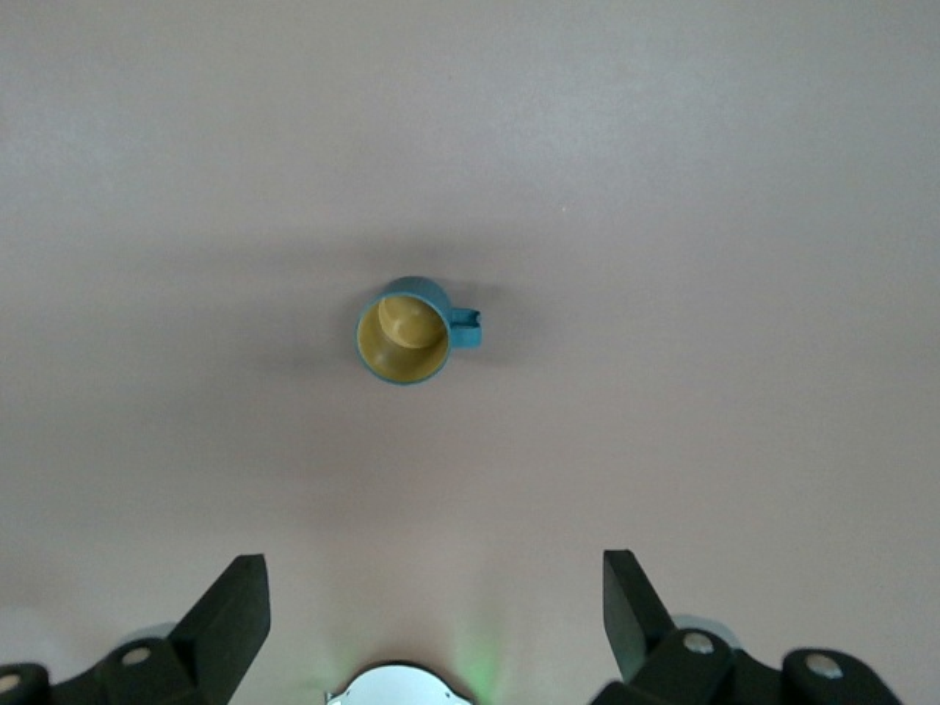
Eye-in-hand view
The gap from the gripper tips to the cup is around 418 mm.
